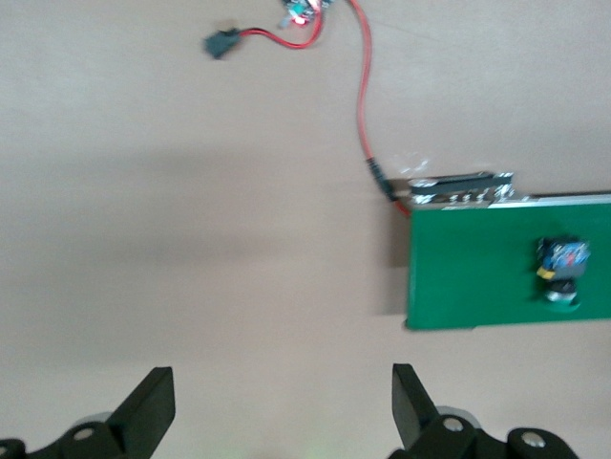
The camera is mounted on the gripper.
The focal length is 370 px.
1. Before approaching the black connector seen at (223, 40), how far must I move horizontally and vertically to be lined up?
8 centimeters to the left, 24 centimeters up
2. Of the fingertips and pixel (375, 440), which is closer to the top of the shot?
The fingertips
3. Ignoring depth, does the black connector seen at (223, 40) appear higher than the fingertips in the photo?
Yes
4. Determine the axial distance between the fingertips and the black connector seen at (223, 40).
About 24 centimeters
